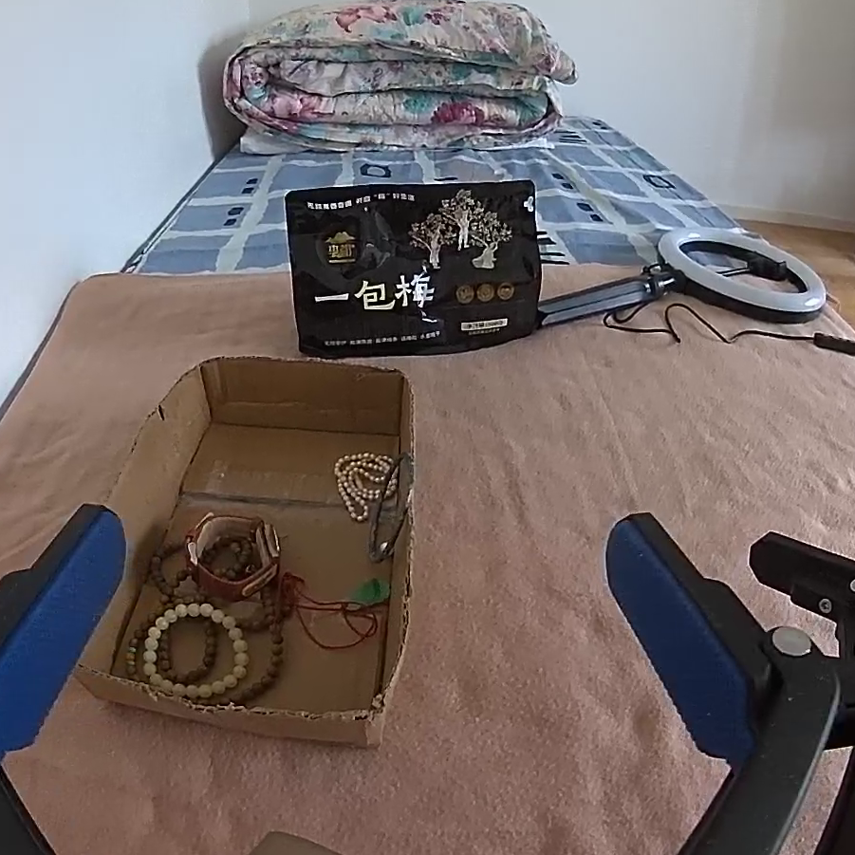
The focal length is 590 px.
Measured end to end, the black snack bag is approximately 23.1 centimeters.
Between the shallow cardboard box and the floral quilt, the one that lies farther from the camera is the floral quilt.
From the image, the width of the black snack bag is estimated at 15.5 centimeters.
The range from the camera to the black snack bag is 52.8 centimeters.
